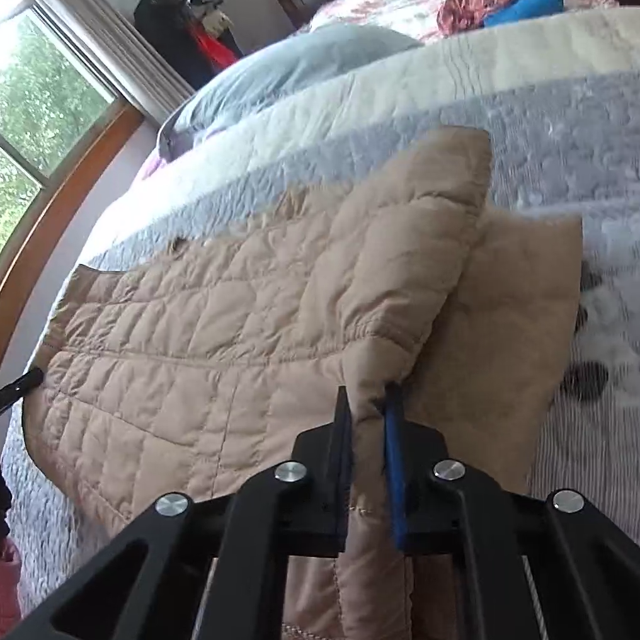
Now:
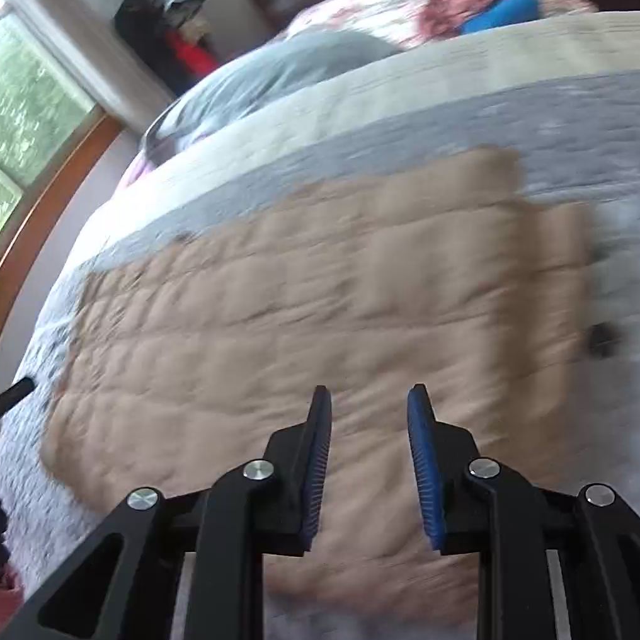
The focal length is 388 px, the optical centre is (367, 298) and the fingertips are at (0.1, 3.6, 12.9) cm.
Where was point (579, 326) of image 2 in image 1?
[568, 362]
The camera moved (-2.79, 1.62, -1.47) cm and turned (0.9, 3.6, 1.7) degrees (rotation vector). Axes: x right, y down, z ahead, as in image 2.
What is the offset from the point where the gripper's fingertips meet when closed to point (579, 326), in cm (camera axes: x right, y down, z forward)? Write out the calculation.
Same point in image 1: (568, 362)
Lens distortion: too large to triangulate
Depth by eye ≈ 17.7 cm
Right of the camera ≈ 10.9 cm
Down from the camera ≈ 1.5 cm
From the fingertips = (right, down, depth) - fingertips = (10.9, 1.5, 17.7) - (0.1, 3.6, 12.9) = (10.8, -2.1, 4.8) cm
Between the fingers? no
